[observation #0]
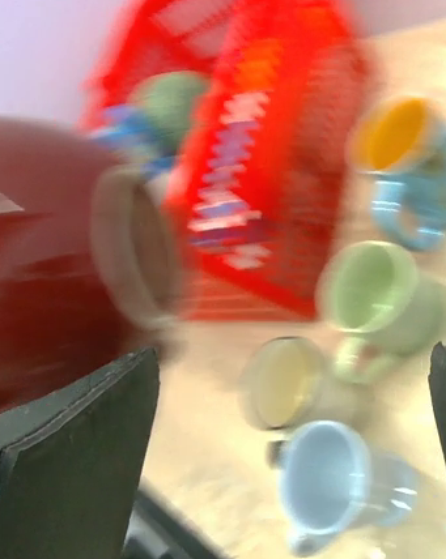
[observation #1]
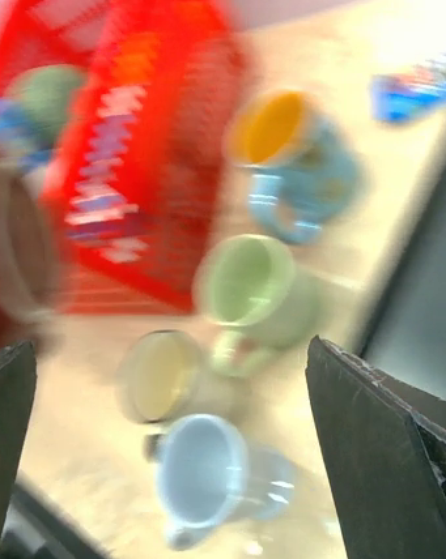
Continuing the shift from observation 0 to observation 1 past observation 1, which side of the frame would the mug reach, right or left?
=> left
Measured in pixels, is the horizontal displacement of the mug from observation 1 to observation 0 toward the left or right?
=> right
